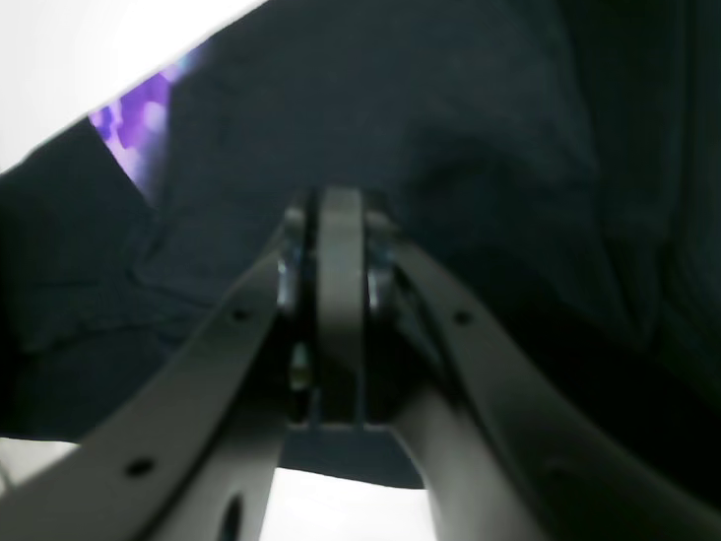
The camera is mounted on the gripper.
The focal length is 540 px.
1. Could you estimate how far the surface at 619,45 is from the camera, in cm? Reply in plain English.
Roughly 14.2 centimeters.
2. Could you estimate how far the surface at 714,192 is from the camera, in cm? Reply in plain English.
Roughly 13.4 centimeters.
3. Could you estimate how far the surface at 676,92 is from the camera, in cm? Reply in plain English.
Roughly 13.6 centimeters.
4. Could you estimate how far the surface at 47,510 is from the camera, in cm? Reply in plain English.
Roughly 5.1 centimeters.
5. Could you estimate how far the surface at 671,84 is from the camera, in cm? Reply in plain English.
Roughly 13.6 centimeters.
6. Could you estimate how far the surface at 90,460 is from the camera, in cm? Reply in plain English.
Roughly 5.7 centimeters.
7. What is the distance between the camera and the surface at 345,331, in cm? Reply in plain English.
Estimated at 9.3 centimeters.
8. How far is the surface at 619,45 to the surface at 47,510, in cm? Reply in plain English.
About 15.6 centimeters.
